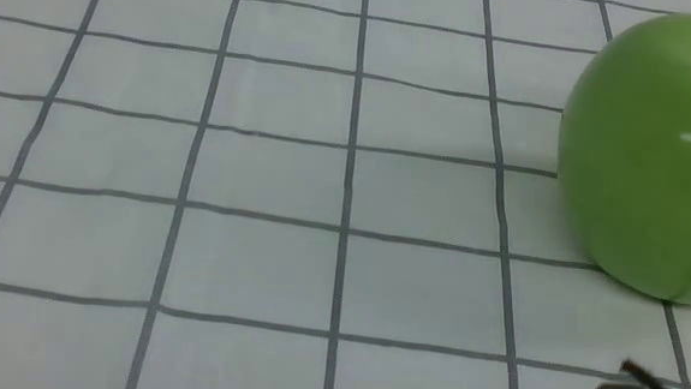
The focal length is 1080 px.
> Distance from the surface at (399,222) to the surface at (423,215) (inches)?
0.3 inches
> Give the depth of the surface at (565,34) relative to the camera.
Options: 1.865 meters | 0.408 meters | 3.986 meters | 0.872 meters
0.408 meters
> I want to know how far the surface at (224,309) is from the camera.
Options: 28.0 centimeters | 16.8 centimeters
28.0 centimeters
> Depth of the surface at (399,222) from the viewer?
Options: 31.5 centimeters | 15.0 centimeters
31.5 centimeters
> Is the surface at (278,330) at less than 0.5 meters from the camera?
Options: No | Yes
Yes
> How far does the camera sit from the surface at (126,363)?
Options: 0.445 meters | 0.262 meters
0.262 meters
